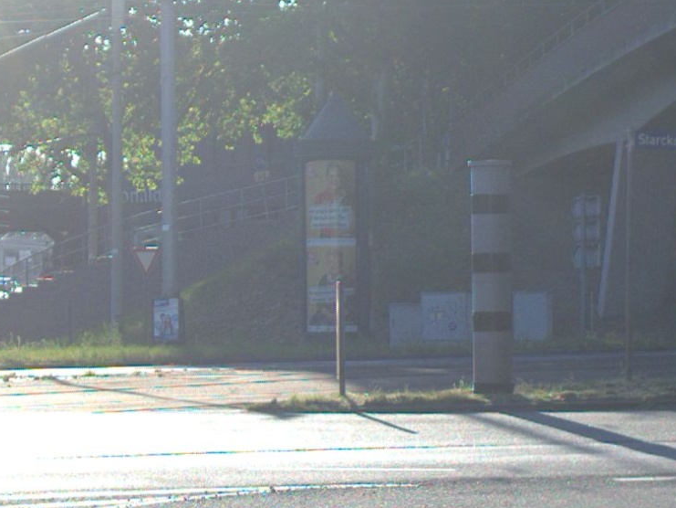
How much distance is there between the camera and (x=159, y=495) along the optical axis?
810 inches

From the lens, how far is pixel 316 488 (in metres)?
21.0

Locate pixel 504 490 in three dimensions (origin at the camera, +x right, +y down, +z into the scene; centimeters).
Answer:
(113, 159, 2125)

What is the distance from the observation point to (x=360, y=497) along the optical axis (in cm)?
2047

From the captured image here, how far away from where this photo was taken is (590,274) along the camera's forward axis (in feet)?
249

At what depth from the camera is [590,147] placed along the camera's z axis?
251 ft

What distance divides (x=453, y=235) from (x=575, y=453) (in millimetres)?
50203

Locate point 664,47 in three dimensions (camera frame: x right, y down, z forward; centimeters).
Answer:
(665, -418, 6431)

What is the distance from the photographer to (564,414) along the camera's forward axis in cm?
3052

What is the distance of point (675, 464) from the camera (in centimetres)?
2390

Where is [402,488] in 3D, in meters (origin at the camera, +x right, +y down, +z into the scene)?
(0.44, 1.59, 21.33)

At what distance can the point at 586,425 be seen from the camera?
28.8m

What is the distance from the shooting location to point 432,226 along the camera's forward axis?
75.6 m
